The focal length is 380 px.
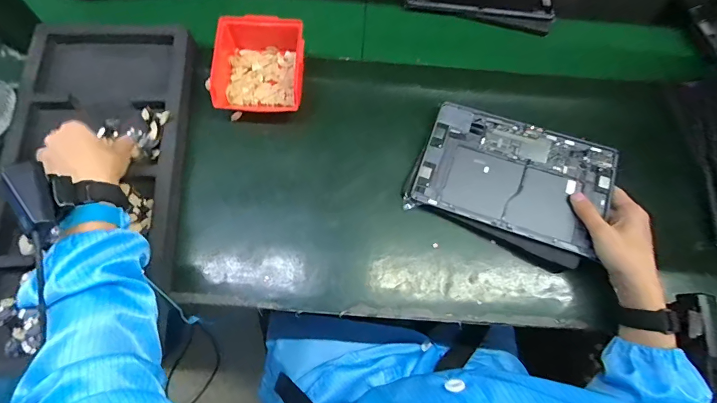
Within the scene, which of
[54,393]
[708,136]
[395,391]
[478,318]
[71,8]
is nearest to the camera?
[54,393]

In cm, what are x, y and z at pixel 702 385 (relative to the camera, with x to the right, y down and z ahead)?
(35.3, 18.9, 39.1)

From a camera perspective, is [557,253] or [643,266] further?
[557,253]

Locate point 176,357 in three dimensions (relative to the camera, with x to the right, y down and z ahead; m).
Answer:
(-0.523, 0.450, 1.096)

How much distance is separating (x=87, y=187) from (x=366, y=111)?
391mm

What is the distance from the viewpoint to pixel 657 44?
0.647 meters

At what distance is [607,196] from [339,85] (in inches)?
16.19

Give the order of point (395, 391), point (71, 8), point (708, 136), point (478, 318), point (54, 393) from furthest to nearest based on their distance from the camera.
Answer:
point (71, 8) → point (708, 136) → point (478, 318) → point (395, 391) → point (54, 393)

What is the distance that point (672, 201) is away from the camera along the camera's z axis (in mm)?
533

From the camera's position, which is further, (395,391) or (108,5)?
(108,5)

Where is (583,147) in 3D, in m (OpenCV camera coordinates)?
(0.307, -0.073, 0.521)

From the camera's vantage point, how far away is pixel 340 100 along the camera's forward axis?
606 mm

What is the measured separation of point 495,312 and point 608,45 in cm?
62.8

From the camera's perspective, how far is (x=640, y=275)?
437mm

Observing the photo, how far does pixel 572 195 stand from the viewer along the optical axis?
0.503 meters

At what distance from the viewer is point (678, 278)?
19.45 inches

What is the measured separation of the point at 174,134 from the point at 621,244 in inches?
23.05

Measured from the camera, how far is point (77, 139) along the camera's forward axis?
1.442 ft

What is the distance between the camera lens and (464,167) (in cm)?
54.1

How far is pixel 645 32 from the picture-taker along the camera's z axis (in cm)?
65.1

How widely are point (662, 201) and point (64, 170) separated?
0.757 m

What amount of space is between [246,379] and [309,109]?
83.8 cm
